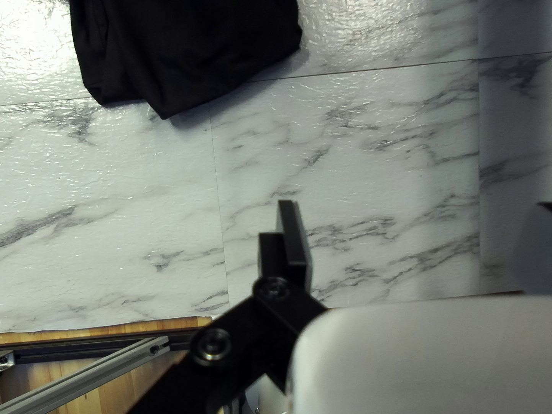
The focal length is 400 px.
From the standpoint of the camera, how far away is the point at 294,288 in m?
0.106

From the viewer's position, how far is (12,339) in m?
0.470

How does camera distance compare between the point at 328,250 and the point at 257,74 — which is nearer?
the point at 257,74

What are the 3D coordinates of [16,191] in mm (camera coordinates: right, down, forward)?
(-302, -19, 445)

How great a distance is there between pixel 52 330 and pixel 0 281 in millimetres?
86

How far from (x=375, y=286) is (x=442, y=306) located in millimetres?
439

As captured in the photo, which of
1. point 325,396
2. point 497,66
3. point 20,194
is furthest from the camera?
point 497,66

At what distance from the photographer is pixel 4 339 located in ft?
1.539

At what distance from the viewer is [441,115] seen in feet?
1.578

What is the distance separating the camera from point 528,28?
1.561 feet

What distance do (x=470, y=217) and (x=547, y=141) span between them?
121mm

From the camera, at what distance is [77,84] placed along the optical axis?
435 millimetres

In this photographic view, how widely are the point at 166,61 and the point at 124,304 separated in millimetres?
288

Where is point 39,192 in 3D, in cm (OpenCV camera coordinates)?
(-27.6, -1.7, 44.8)

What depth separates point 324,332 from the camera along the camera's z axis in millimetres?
76

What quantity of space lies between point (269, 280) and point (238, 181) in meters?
0.366

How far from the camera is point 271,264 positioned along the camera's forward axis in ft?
0.402

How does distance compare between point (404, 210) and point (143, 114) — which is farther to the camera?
point (404, 210)

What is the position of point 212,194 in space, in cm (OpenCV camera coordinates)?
(-7.5, -1.5, 46.9)

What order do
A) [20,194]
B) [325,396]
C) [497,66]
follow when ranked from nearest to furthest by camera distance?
1. [325,396]
2. [20,194]
3. [497,66]

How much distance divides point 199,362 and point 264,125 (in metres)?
0.394

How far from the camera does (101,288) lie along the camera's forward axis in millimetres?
472

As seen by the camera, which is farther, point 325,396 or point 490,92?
point 490,92
